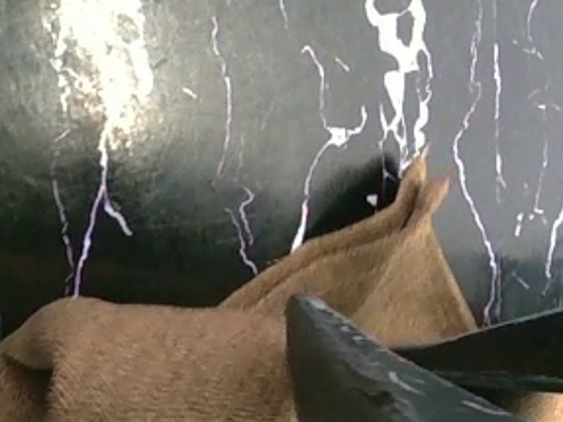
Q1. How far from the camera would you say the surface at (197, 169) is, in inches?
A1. About 7.2 in from the camera.

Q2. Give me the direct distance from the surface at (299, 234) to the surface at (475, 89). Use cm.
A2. The distance is about 8.9 cm.

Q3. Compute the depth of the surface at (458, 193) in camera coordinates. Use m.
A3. It's roughly 0.263 m from the lens.

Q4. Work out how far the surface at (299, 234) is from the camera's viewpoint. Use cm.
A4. The depth is 21.1 cm.

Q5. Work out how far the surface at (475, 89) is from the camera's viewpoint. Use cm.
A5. The surface at (475, 89) sits about 26.1 cm away.

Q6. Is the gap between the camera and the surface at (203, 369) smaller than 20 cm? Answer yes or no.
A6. yes

